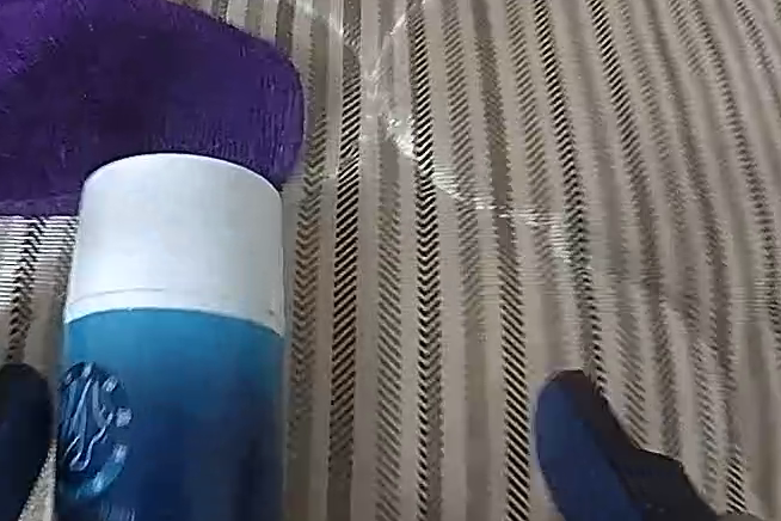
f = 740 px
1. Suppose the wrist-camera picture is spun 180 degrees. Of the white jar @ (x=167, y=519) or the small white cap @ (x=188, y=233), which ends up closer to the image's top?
the white jar
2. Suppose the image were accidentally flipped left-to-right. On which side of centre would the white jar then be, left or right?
right
